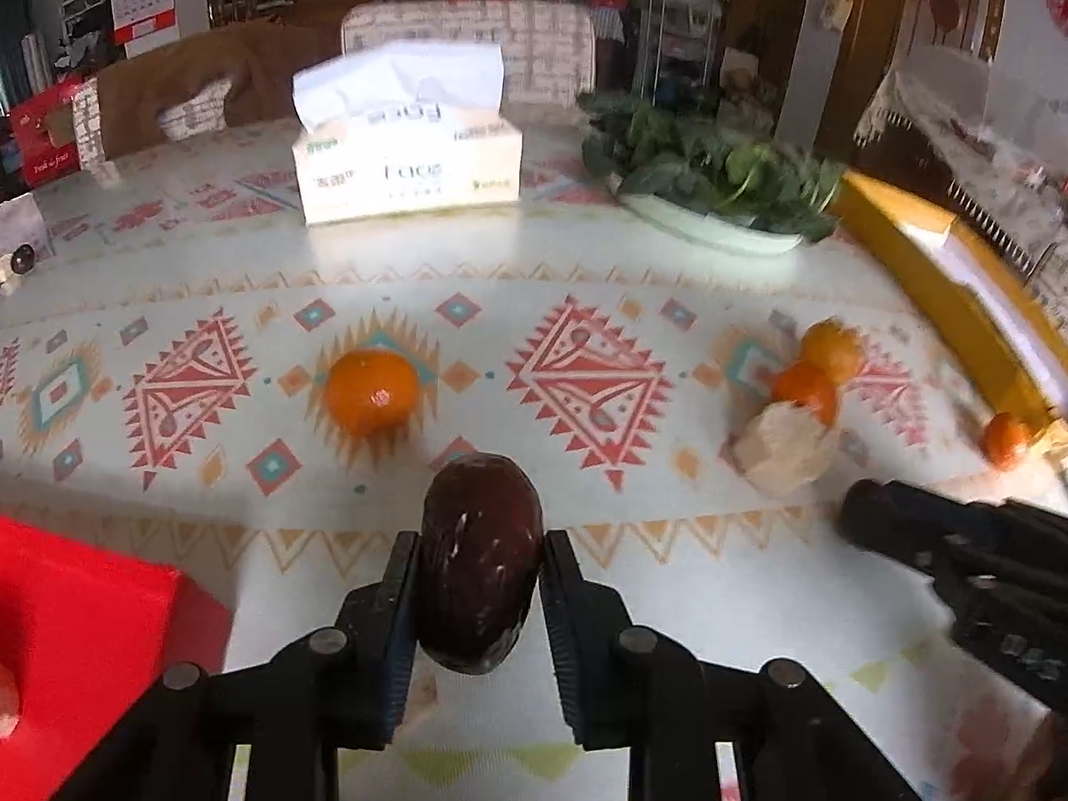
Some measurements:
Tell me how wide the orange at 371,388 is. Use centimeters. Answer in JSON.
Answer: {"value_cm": 3.4}
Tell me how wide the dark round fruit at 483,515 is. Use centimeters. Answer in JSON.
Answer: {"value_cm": 2.5}
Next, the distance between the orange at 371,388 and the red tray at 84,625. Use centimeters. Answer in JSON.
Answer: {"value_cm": 13.7}
